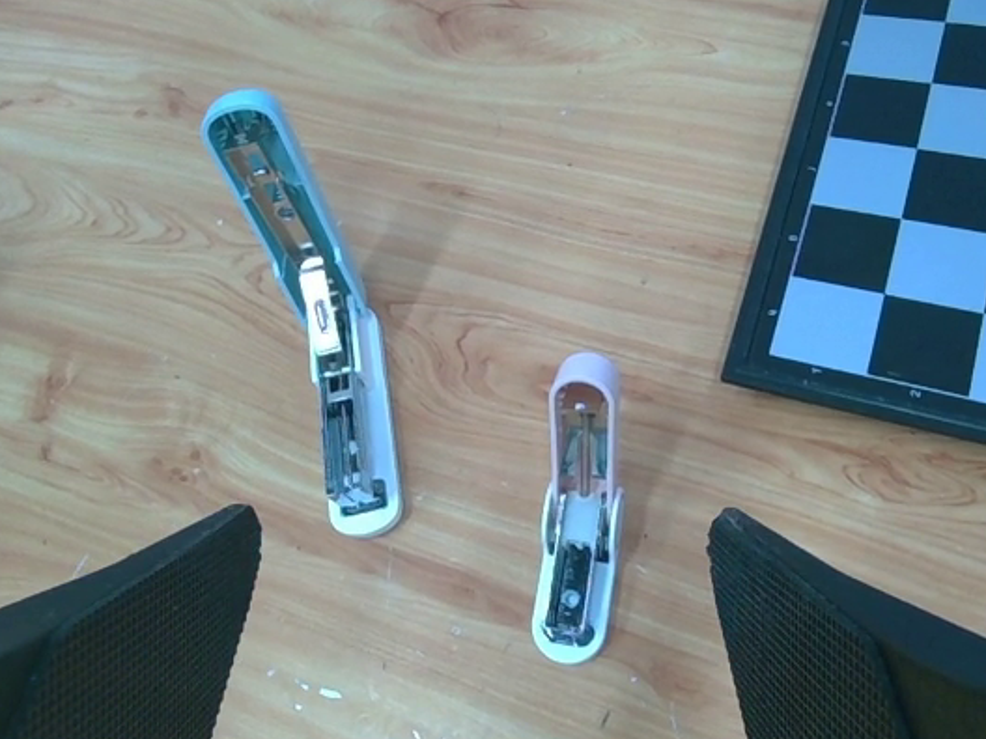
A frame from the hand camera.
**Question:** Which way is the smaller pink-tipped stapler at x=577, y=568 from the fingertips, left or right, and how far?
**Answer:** Approximately 29 mm to the right.

